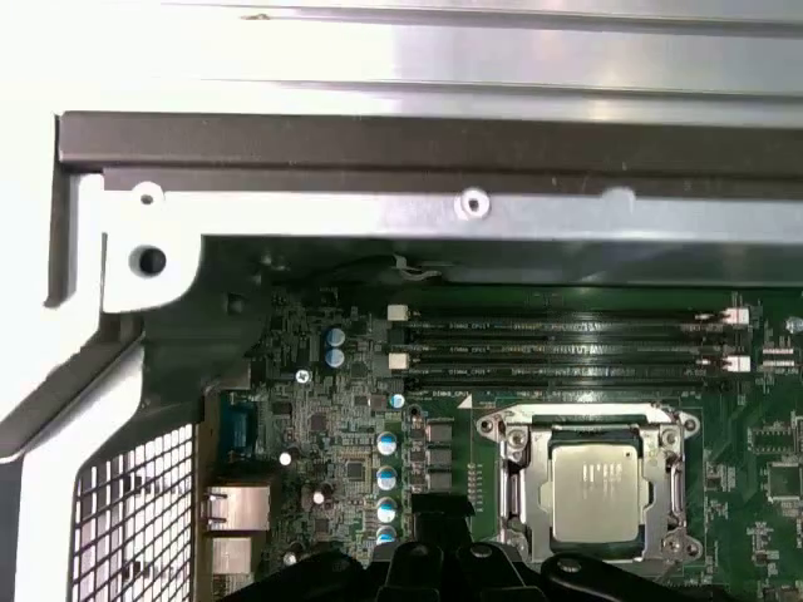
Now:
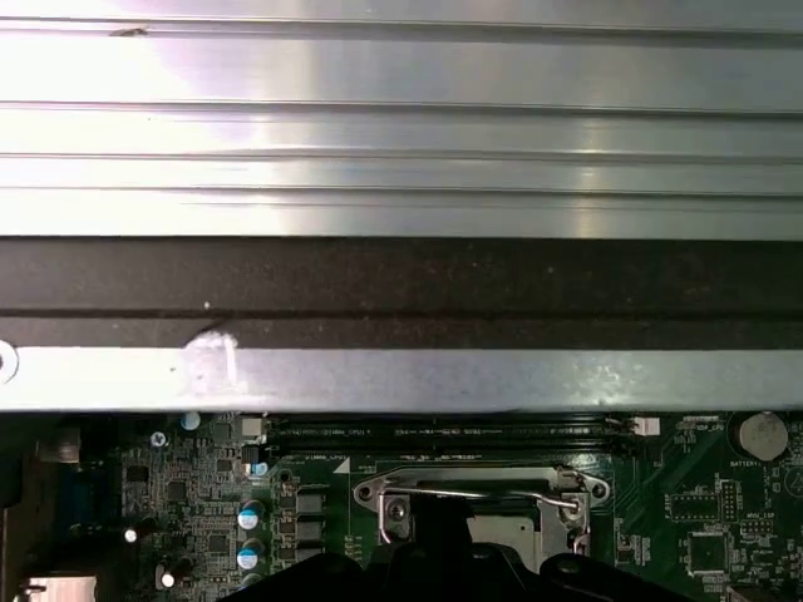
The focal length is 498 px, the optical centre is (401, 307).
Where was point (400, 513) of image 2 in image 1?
[521, 441]
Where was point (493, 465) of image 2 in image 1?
[598, 401]
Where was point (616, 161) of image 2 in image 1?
hidden
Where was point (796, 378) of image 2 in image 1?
out of view
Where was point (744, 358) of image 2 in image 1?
out of view
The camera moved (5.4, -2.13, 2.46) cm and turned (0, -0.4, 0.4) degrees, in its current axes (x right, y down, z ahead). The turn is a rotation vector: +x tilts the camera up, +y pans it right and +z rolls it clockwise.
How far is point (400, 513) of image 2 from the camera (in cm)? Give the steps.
Match in image 1: (521, 441)
Lens distortion: small
Without the rotation = (521, 441) rotated by (0, 0.4, -0.4) degrees = (526, 440)
Disparity in x = 526 - 400 = 126 px
Pixels from centre = 526 - 401 = 125 px
Depth = (focal length × move right - pixels from centre × move ahead) / disparity = (498 × 5.4 - 125 × 2.46) / 126 = (2689.2 - 307.5) / 126 = 2381.7 / 126 = 18.9 cm
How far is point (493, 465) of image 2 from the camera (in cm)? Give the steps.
Match in image 1: (598, 401)
Lens distortion: small
Without the rotation = (598, 401) rotated by (0, 0.4, -0.4) degrees = (603, 400)
Disparity in x = 603 - 493 = 110 px
Pixels from centre = 603 - 401 = 202 px
Depth = (focal length × move right - pixels from centre × move ahead) / disparity = (498 × 5.4 - 202 × 2.46) / 110 = (2689.2 - 496.92) / 110 = 2192.28 / 110 = 19.9 cm
